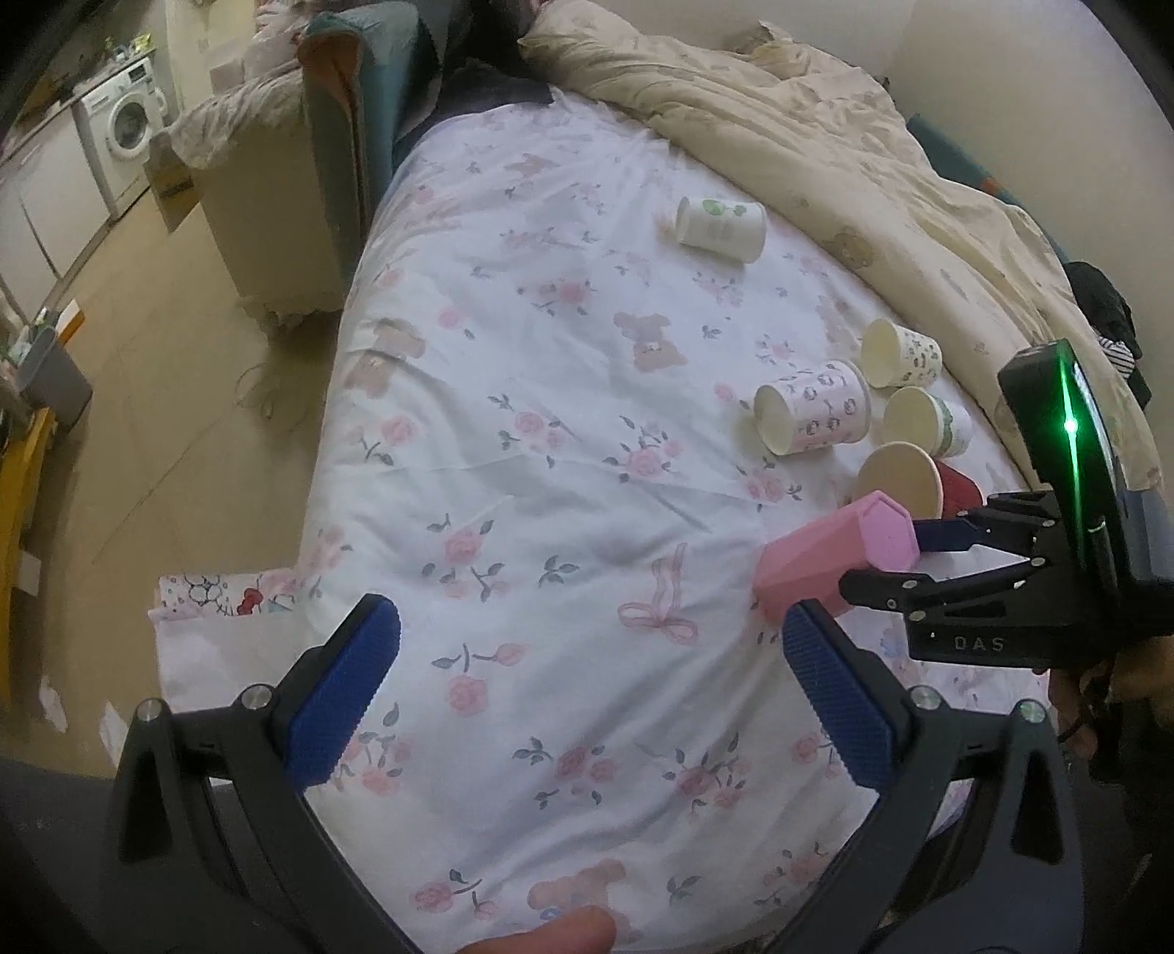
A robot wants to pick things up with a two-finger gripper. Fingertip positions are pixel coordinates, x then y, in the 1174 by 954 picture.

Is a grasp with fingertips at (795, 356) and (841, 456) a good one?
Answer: Yes

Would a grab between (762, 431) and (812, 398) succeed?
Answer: No

